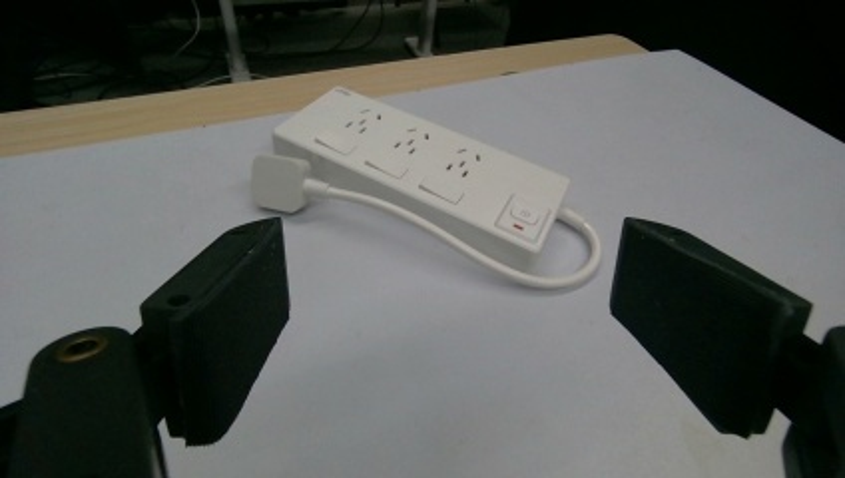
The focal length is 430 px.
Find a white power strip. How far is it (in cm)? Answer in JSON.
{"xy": [425, 174], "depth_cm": 31.0}
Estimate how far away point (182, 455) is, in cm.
19.6
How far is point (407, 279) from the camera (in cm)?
27.5
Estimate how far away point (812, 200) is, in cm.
38.5
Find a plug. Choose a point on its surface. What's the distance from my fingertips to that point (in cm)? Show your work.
Where the fingertips would meet: at (461, 247), depth ≈ 11.2 cm
Plug: at (278, 180), depth ≈ 28.8 cm
Forward = object depth − fingertip depth = 28.8 − 11.2 = 17.6 cm
Right of the fingertips ≈ -10.6 cm
Down from the fingertips ≈ -4.1 cm
Total distance = √(forward² + right² + down²) = √(17.6² + (-10.6)² + (-4.1)²) = 21.0 cm
